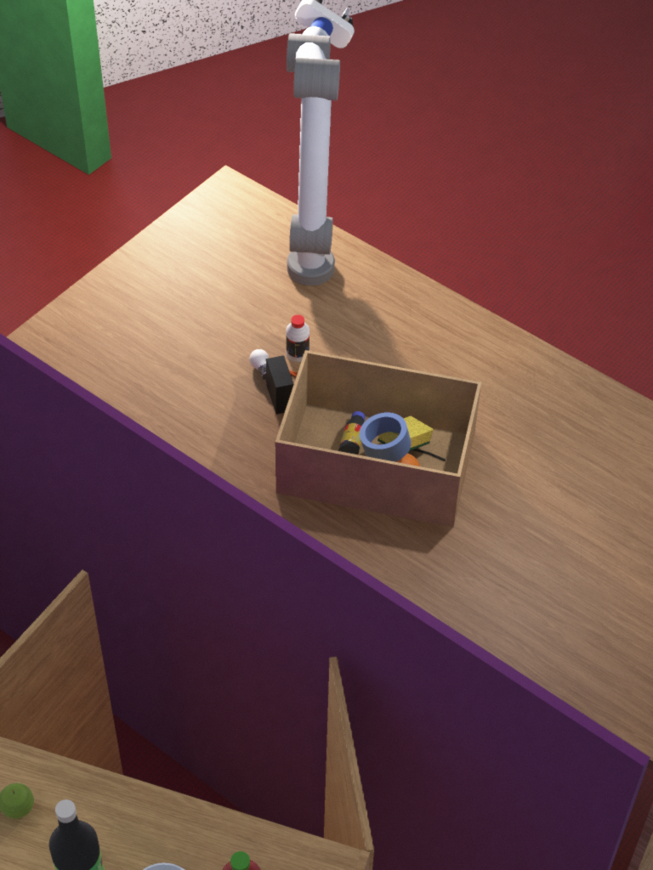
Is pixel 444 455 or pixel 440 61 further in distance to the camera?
pixel 440 61

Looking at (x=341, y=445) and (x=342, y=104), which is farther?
(x=342, y=104)

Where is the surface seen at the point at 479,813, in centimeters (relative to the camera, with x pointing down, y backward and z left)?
(71.4, -301.0, -28.8)

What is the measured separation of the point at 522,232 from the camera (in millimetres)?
5137

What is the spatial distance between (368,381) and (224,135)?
2.246 m

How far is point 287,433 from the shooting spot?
3327mm

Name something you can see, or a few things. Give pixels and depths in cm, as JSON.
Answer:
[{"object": "bottle", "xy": [297, 338], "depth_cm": 354.1}]

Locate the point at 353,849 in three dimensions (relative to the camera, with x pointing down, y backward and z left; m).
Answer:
(0.700, -2.695, -0.045)

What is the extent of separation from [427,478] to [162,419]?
2.090 feet

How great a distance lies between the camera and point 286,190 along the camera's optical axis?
17.216ft

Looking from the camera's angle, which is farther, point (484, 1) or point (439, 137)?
point (484, 1)

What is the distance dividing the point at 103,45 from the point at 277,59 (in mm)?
637

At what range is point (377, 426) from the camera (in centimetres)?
331.9

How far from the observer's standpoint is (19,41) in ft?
16.560

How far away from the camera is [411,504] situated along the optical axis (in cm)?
328.3

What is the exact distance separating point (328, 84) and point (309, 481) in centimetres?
86.2

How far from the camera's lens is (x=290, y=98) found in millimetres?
5554

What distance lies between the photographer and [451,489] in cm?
321.7
